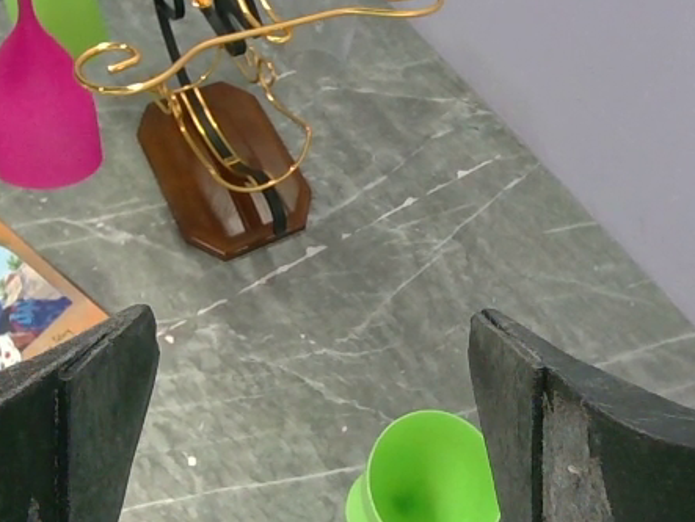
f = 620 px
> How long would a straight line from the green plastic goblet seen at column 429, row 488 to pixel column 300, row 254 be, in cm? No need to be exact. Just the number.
26
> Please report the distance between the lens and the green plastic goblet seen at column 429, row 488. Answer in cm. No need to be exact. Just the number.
45
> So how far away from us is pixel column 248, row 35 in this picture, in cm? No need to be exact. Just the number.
36
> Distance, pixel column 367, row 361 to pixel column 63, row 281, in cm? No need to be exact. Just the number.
29
